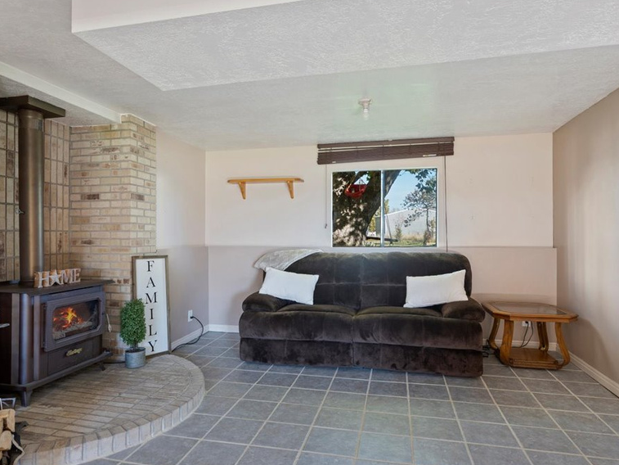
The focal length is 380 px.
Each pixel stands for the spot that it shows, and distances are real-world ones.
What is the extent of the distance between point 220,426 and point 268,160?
10.6 ft

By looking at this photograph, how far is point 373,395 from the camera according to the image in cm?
300

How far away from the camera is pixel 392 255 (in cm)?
419

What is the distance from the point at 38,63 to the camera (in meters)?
2.46

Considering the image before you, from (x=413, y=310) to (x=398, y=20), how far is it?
2766mm

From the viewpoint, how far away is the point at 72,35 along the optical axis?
6.85ft

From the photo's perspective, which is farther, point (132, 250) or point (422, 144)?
point (422, 144)

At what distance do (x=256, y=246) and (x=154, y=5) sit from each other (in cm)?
347

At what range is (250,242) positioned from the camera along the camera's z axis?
494cm

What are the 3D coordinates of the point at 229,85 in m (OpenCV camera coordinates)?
(-0.59, -1.08, 2.76)

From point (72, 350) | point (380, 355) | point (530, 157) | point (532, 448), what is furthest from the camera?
point (530, 157)

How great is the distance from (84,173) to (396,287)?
3.33 metres

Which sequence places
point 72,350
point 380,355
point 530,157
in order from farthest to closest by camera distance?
point 530,157 → point 380,355 → point 72,350

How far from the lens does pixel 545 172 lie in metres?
4.17

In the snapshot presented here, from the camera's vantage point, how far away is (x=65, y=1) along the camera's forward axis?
5.80 ft

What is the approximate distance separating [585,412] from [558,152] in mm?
2552

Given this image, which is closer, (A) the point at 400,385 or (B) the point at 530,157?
(A) the point at 400,385

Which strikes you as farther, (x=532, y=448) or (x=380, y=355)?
(x=380, y=355)

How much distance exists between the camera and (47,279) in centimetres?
277

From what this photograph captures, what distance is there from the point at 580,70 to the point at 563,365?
8.22 feet

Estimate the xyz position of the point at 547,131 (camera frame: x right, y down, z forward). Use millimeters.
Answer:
(2533, -1079, 4077)

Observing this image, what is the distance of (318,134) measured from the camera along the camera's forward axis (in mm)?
4202

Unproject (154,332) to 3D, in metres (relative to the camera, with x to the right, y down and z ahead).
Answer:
(-1.50, 0.96, 3.68)
